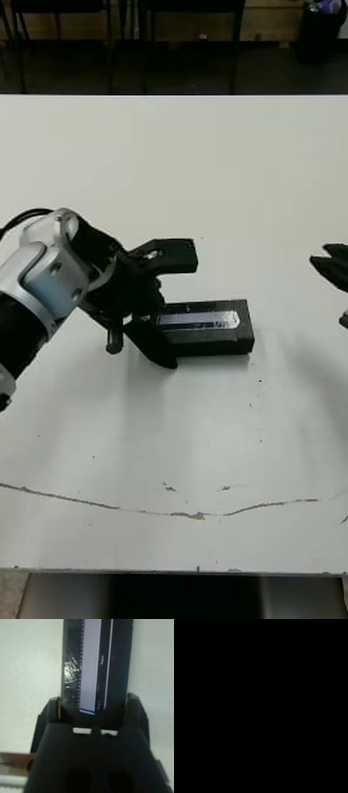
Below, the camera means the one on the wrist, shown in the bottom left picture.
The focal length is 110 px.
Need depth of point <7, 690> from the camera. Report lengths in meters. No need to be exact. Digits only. 0.11
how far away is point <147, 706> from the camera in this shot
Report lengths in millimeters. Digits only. 106
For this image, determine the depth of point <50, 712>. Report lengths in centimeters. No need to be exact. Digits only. 8
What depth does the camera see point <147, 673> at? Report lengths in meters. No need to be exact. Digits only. 0.10
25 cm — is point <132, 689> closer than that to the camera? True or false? true
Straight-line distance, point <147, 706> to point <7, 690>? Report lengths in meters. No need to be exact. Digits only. 0.14
